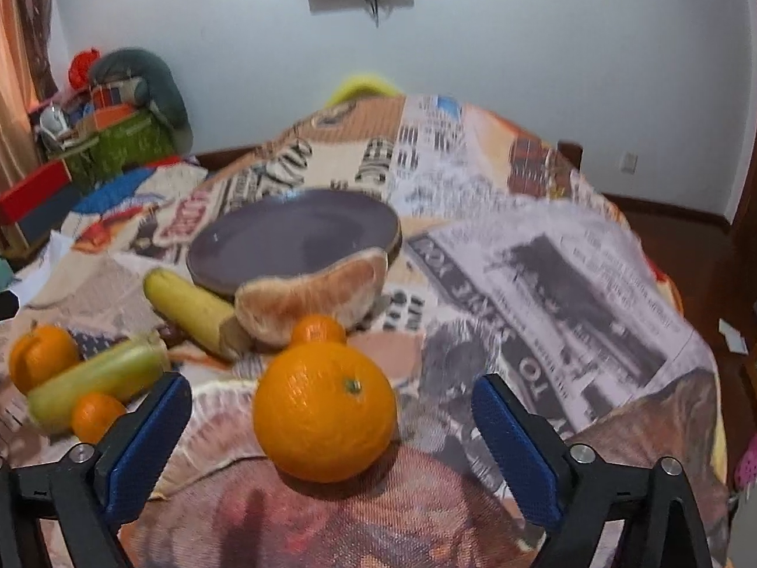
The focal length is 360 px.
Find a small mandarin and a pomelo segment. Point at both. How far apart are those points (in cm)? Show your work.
Small mandarin: pixel (317, 332), depth ≈ 21.0 cm
Pomelo segment: pixel (311, 292), depth ≈ 23.3 cm
Gap across the image ≈ 2.3 cm
Depth gap = 23.3 − 21.0 = 2.3 cm
Straight-line distance = √(gap across the image² + depth gap²) = √(2.3² + 2.3²) = 3.3 cm
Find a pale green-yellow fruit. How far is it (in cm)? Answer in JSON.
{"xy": [101, 379], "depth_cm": 19.0}
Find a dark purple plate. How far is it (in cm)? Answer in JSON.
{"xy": [293, 239], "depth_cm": 34.0}
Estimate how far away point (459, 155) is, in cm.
50.7
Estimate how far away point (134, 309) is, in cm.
28.2
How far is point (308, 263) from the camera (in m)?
0.307
